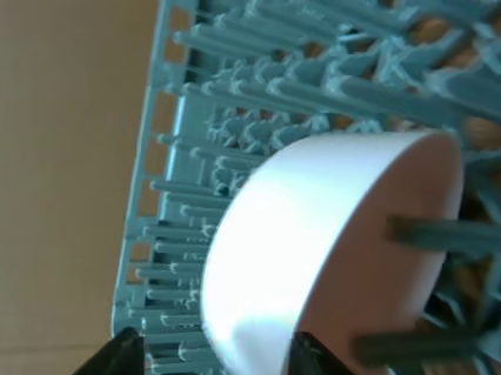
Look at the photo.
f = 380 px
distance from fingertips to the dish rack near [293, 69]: 26cm
